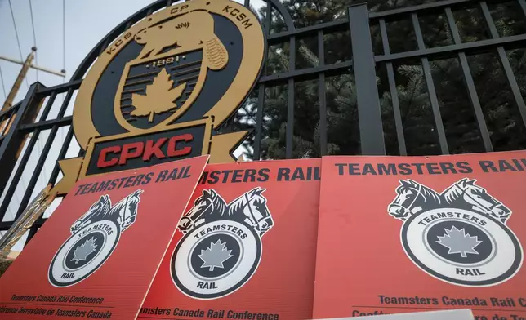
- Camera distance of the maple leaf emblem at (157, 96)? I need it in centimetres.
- 194cm
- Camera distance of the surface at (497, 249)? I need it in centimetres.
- 99cm
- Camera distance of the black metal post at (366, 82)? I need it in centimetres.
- 154cm
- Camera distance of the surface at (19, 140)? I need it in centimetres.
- 225cm
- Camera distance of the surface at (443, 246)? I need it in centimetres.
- 102cm
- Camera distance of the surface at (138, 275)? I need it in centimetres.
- 110cm
